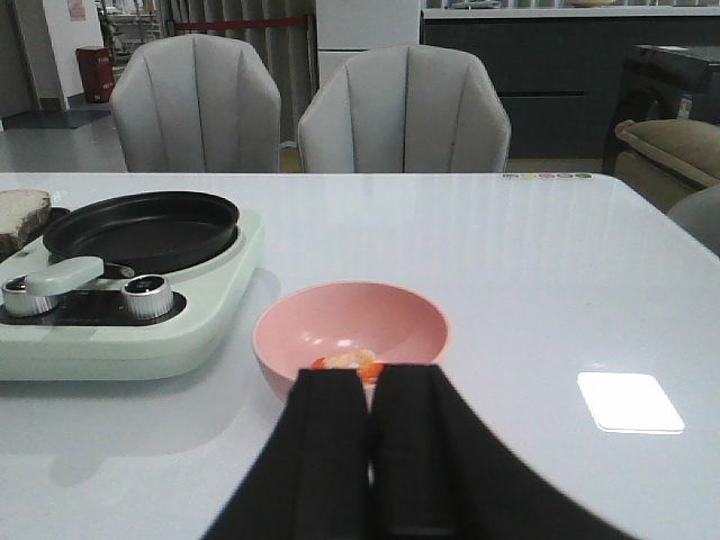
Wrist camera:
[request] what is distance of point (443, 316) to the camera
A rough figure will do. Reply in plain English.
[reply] The camera sees point (443, 316) at a depth of 38 centimetres.
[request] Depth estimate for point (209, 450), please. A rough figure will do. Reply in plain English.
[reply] The depth of point (209, 450) is 35 centimetres.
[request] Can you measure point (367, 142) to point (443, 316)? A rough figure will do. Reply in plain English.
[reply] Straight-line distance, point (367, 142) to point (443, 316): 101 centimetres.
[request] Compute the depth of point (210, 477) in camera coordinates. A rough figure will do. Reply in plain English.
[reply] The camera sees point (210, 477) at a depth of 33 centimetres.
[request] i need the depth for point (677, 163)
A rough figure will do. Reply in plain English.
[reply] In this image, the depth of point (677, 163) is roughly 136 centimetres.
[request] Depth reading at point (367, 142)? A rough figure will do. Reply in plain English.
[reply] In this image, the depth of point (367, 142) is roughly 134 centimetres.
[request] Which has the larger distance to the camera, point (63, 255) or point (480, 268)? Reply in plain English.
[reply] Of the pair point (63, 255) and point (480, 268), the one farther out is point (480, 268).
